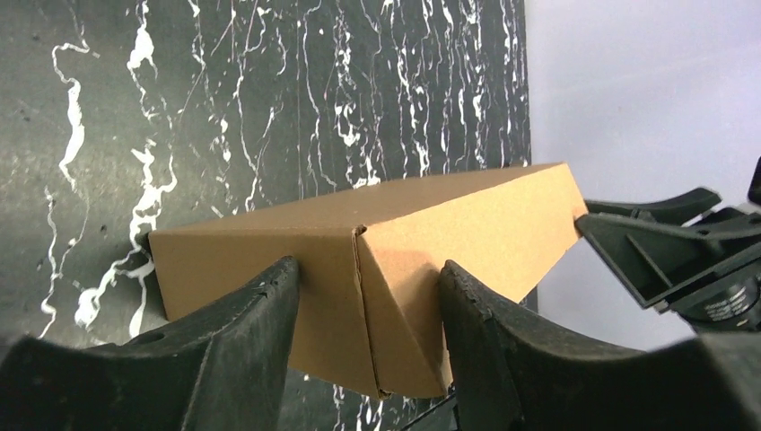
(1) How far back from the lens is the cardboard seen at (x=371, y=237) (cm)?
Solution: around 12.5 cm
